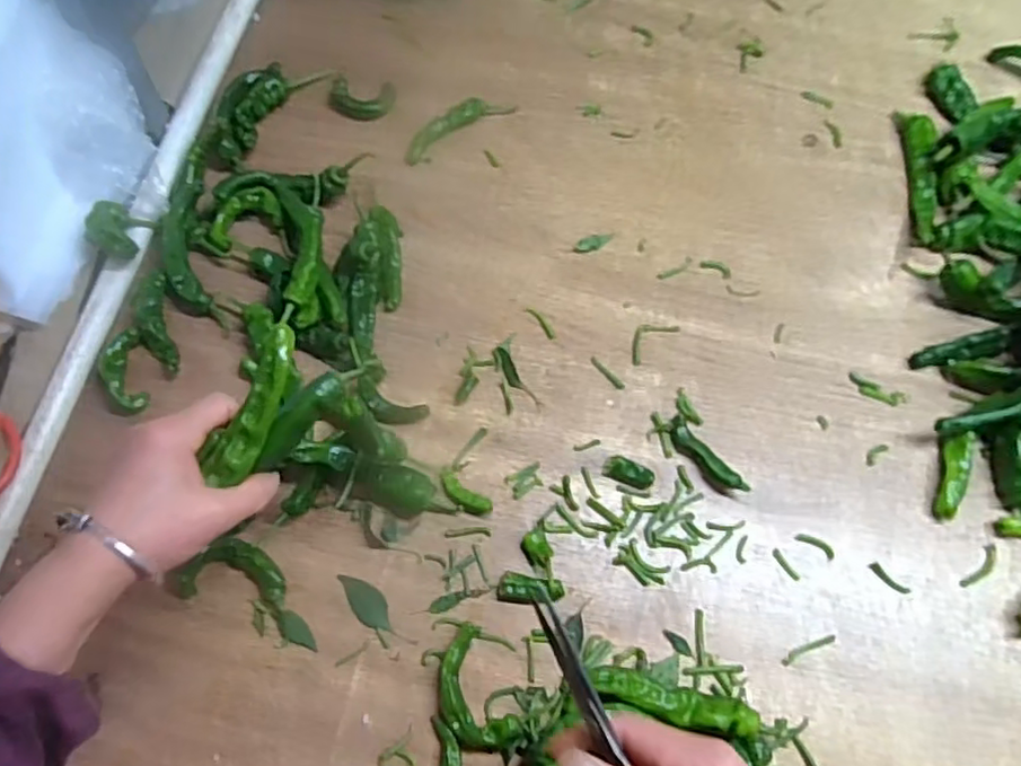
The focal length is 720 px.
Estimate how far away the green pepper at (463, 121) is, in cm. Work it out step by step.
Endpoints: (407, 164), (513, 106)
Real size: about 11.5 cm
Size in the image = sqrt((513 - 407)^2 + (164 - 106)^2) = 121 px
Distance = focal length * real size / size in the image = 720 * 11.5 / 121 = 68.4 cm
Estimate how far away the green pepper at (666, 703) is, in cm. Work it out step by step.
Endpoints: (594, 680), (762, 729)
Real size: about 12.3 cm
Size in the image = sqrt((762 - 594)^2 + (729 - 680)^2) = 175 px
Distance = focal length * real size / size in the image = 720 * 12.3 / 175 = 50.6 cm
